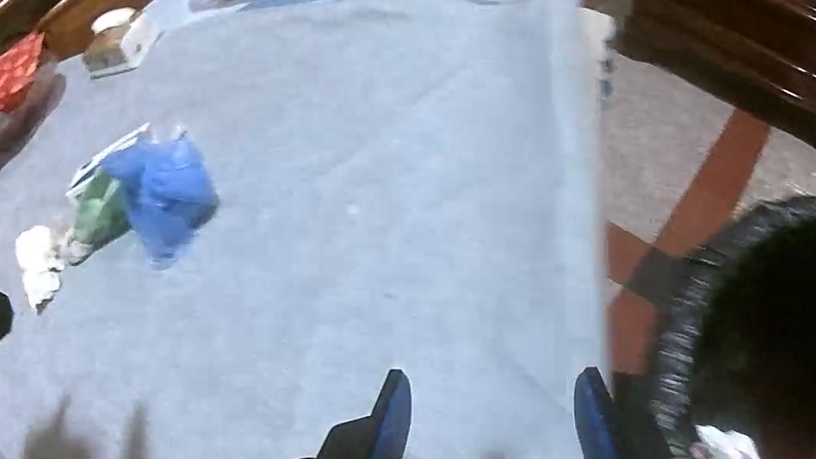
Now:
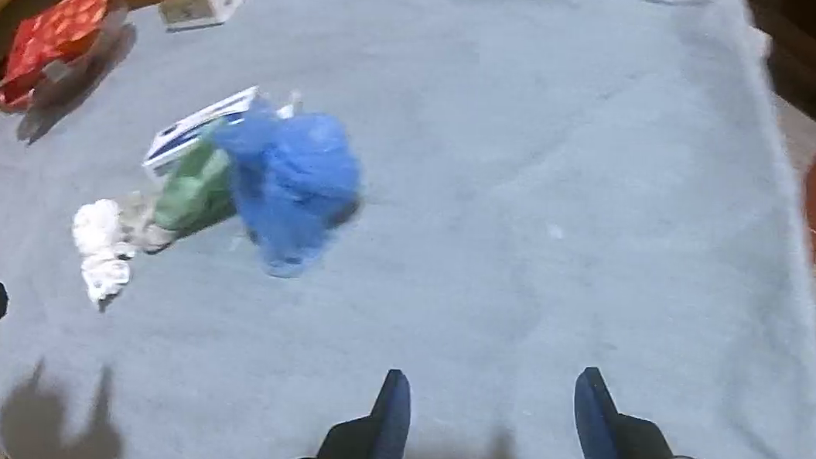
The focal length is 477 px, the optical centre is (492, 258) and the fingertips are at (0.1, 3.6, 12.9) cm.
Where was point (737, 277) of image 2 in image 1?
[509, 230]
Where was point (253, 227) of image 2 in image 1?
[139, 233]
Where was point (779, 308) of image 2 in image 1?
[544, 252]
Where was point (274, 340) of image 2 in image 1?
[153, 317]
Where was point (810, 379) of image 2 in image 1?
[575, 313]
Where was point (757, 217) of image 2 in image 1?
[536, 177]
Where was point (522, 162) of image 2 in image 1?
[342, 158]
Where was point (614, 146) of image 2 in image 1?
[418, 136]
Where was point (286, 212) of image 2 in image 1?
[157, 218]
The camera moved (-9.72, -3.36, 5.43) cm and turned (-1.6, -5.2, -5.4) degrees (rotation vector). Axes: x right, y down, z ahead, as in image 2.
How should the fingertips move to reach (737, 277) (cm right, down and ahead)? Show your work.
In image 1: (509, 230)
Lens distortion: too large to triangulate
Depth by eye ≈ 24.3 cm
Right of the camera ≈ 13.8 cm
Down from the camera ≈ 1.1 cm
Offset = (right, down, depth) − fingertips = (13.8, 1.1, 24.3) − (0.1, 3.6, 12.9) = (13.7, -2.5, 11.4) cm
Would the fingertips close on that exact spot? no
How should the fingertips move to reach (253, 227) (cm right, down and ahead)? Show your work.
In image 1: (139, 233)
Lens distortion: too large to triangulate
Depth by eye ≈ 26.2 cm
Right of the camera ≈ -14.5 cm
Down from the camera ≈ -1.9 cm
Offset = (right, down, depth) − fingertips = (-14.5, -1.9, 26.2) − (0.1, 3.6, 12.9) = (-14.6, -5.5, 13.3) cm
Would the fingertips close on that exact spot? no
